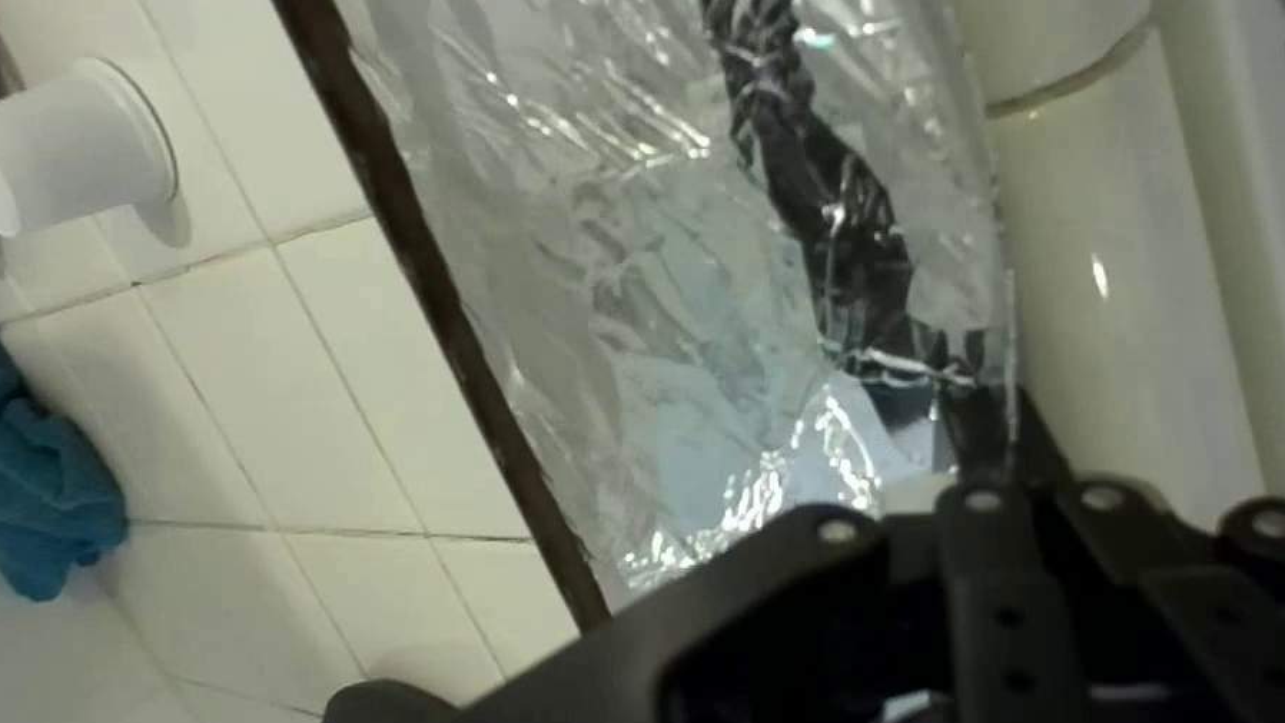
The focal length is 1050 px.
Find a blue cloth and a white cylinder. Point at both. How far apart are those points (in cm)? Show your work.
Blue cloth: pixel (22, 487), depth: about 51.4 cm
White cylinder: pixel (53, 153), depth: about 32.1 cm
Offset in the image plane: about 20.1 cm
Depth offset = 51.4 - 32.1 = 19.3 cm
Straight-line distance = sqrt(offset in the image plane^2 + depth offset^2) = sqrt(20.1^2 + 19.3^2) = 27.9 cm
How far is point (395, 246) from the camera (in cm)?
30.5
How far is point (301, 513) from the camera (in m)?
0.425
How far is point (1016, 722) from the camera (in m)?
0.083
